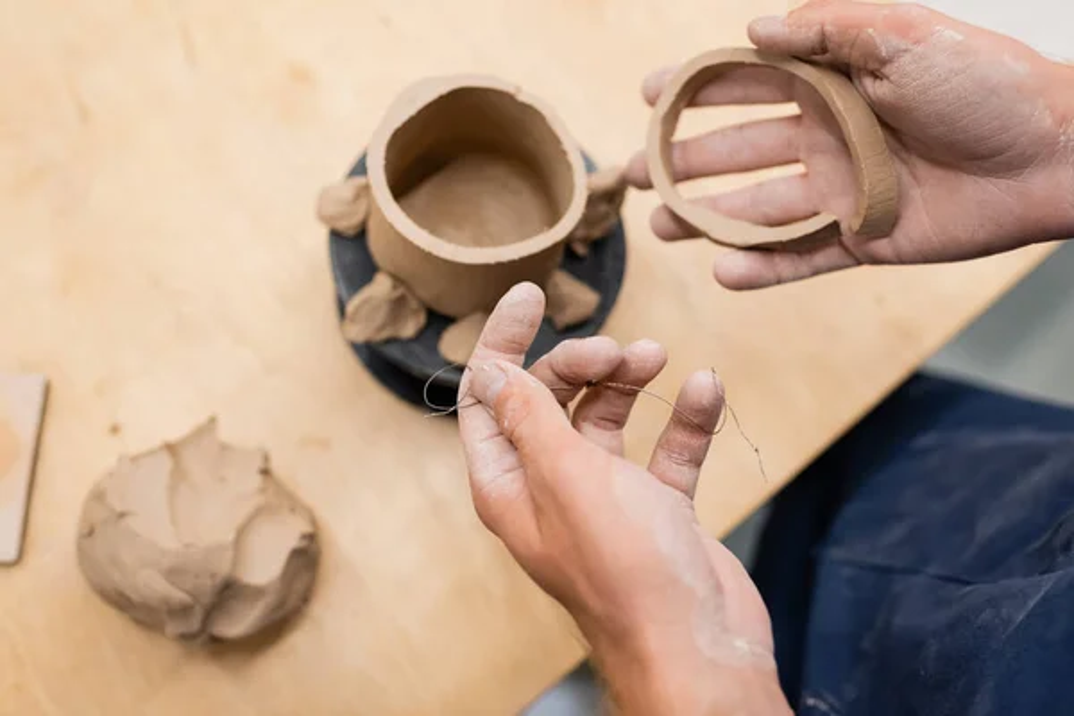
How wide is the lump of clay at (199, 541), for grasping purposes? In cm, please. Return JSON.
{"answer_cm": 9}
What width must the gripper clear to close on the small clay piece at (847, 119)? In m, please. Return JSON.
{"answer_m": 0.10}
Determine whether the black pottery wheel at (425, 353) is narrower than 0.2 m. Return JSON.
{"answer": true}
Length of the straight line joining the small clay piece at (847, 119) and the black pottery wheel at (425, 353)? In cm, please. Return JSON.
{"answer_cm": 19}
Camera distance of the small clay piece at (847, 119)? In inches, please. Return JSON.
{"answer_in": 21}
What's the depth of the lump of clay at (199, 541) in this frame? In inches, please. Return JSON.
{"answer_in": 20}
